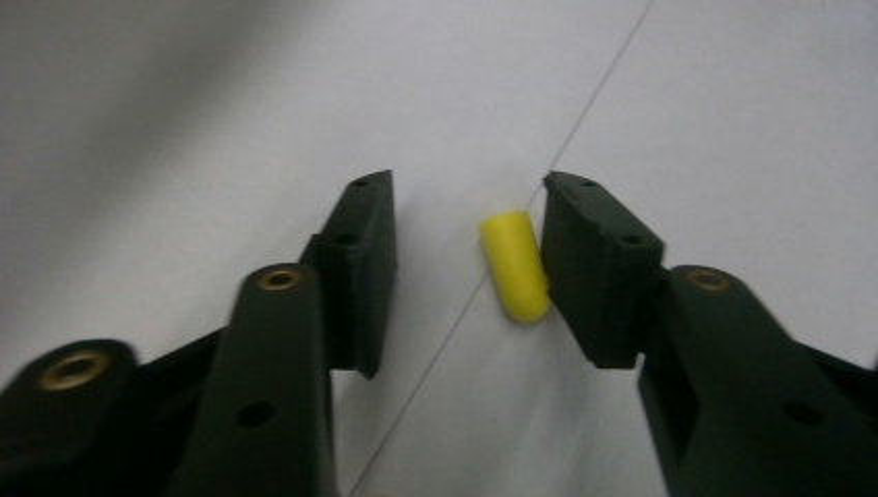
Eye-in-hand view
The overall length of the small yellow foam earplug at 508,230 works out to 2.5 cm.
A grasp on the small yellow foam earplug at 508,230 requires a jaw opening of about 1.1 cm.
